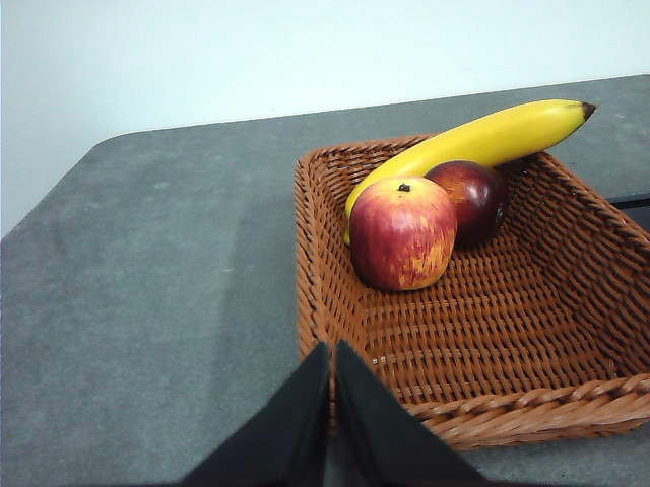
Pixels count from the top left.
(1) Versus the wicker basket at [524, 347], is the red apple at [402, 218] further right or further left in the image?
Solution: Left.
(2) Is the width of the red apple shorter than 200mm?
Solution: Yes.
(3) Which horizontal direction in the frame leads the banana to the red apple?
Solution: Left.
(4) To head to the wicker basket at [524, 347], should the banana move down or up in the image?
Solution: Down.
